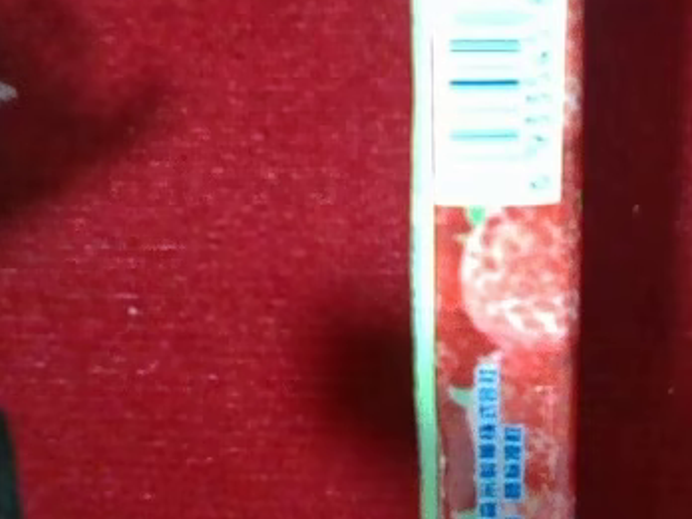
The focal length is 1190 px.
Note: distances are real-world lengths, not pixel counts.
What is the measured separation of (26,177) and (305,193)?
1.46 inches

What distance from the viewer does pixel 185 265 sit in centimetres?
16.5

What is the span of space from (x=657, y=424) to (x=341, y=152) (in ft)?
0.19

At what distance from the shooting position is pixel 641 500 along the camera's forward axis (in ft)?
0.56

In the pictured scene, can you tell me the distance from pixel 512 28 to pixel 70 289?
8.1 cm

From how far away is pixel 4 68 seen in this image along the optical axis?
0.515ft

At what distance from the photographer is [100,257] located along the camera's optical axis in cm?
16.6

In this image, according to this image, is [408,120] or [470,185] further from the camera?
[408,120]

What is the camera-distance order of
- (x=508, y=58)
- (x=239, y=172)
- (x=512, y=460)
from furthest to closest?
(x=239, y=172), (x=512, y=460), (x=508, y=58)

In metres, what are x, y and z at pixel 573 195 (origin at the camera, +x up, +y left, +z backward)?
(0.007, -0.023, -0.122)

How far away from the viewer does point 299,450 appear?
175 mm

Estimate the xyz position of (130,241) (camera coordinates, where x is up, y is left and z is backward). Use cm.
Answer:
(0.3, 2.9, -16.5)

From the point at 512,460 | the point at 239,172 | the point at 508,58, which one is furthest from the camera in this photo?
the point at 239,172

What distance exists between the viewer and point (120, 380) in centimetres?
17.4

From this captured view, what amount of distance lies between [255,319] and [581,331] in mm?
45

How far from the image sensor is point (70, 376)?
0.17 meters

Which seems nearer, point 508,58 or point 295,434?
point 508,58

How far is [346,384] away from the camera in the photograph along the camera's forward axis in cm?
16.9

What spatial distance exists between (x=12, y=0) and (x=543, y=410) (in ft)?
0.27

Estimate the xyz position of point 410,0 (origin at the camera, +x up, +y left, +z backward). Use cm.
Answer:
(3.2, -0.8, -14.5)

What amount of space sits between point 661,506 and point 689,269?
0.120 ft

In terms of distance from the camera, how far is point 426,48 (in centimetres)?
11.6

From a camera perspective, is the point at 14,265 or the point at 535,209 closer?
the point at 535,209
